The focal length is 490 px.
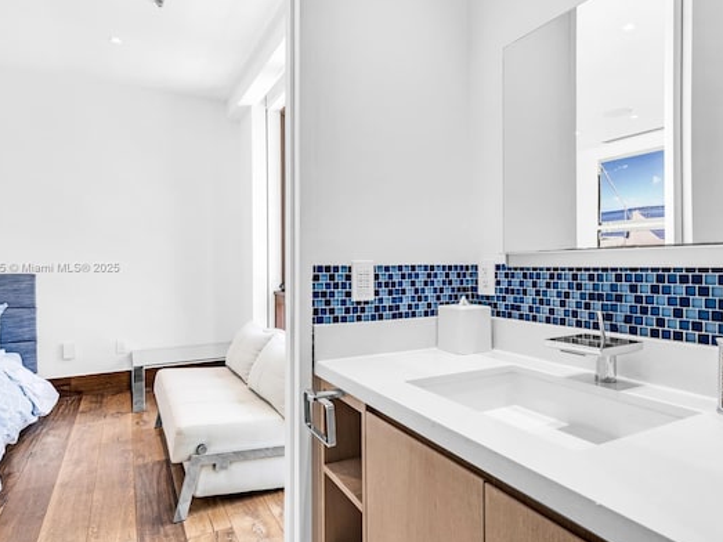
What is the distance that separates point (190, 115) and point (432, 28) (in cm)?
332

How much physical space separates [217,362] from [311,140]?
3.01 metres

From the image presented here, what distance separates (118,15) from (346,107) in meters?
2.26

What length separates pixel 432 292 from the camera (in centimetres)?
146

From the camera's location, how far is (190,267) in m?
4.31

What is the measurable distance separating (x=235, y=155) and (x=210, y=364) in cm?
184

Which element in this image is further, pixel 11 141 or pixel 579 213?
pixel 11 141

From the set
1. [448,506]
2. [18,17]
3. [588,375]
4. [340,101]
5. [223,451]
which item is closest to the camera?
[448,506]

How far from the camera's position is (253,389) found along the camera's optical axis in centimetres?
263

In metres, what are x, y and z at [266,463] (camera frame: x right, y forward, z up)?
(-0.43, 2.25, -0.87)

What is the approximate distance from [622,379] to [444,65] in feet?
3.36

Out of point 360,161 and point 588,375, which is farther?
point 360,161

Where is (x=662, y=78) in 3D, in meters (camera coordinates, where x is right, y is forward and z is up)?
(0.64, 1.01, 0.41)

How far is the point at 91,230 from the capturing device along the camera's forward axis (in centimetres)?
399

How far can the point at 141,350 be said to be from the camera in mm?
4016

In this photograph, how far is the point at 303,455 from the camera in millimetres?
1335

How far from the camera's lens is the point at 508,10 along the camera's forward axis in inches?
54.6

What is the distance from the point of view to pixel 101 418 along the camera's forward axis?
135 inches

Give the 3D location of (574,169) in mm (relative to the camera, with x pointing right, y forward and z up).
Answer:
(544, 1223, 259)

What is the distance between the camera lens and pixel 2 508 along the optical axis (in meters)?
2.21

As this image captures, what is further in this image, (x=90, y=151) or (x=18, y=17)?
(x=90, y=151)

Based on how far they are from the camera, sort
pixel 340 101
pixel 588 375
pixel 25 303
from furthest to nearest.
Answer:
1. pixel 25 303
2. pixel 340 101
3. pixel 588 375

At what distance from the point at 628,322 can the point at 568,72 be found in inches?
26.1
